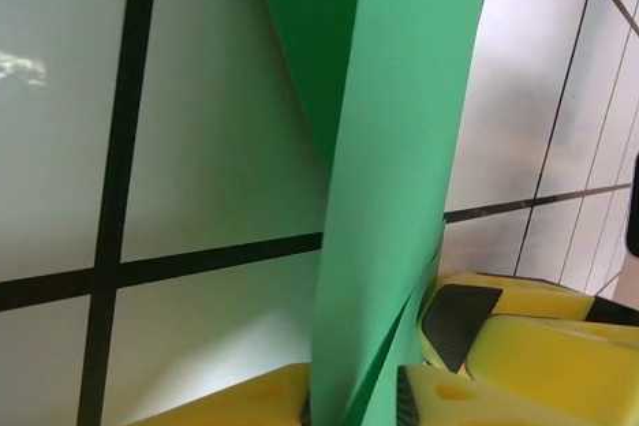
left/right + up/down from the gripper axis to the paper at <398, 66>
0.2 inches right, then 2.1 inches up.
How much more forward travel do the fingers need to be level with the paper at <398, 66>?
0.4 inches.
